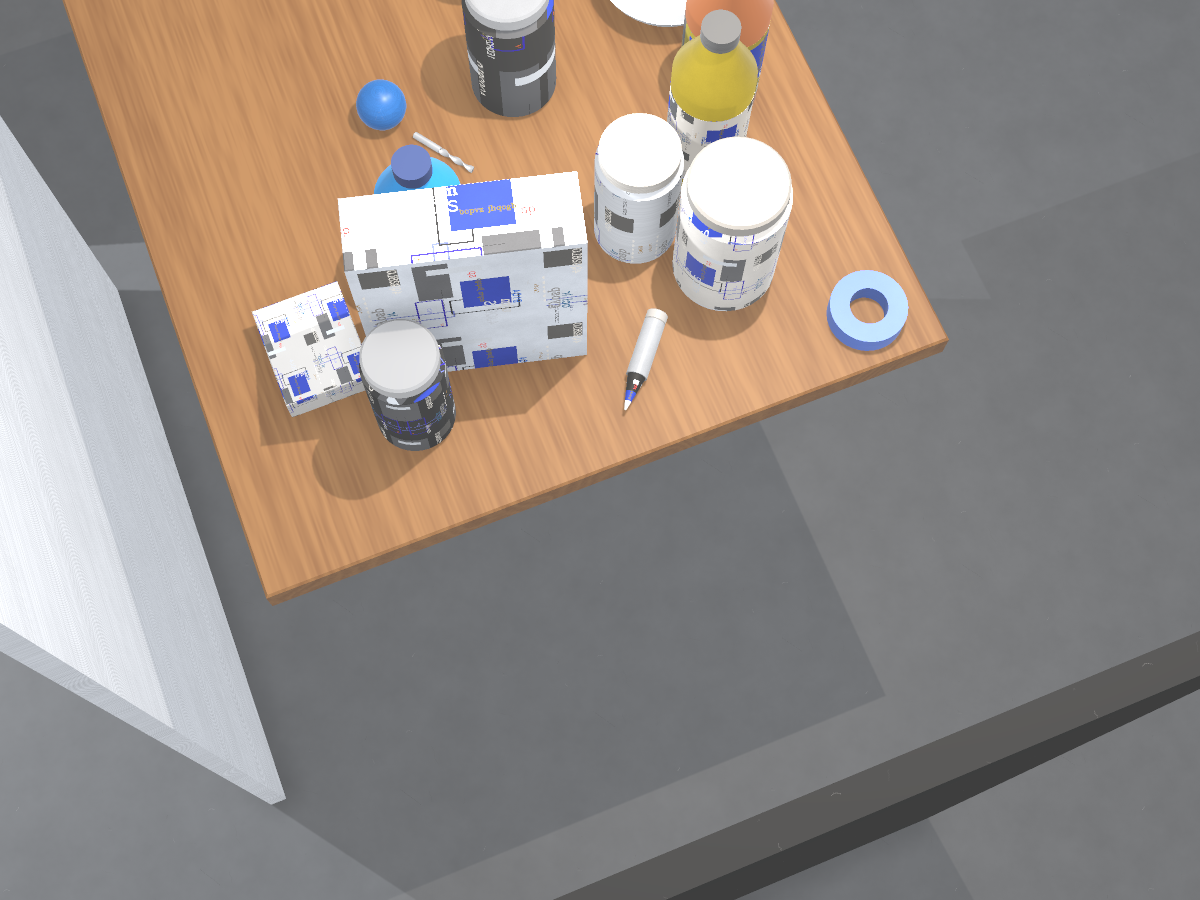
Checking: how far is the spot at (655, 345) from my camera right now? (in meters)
1.28 m
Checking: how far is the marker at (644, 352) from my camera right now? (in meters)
1.27 m
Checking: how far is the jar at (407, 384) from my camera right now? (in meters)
1.14 m
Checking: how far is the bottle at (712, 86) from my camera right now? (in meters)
1.20 m
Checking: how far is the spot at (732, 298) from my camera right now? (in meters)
1.28 m
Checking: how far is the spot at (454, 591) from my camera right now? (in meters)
2.08 m
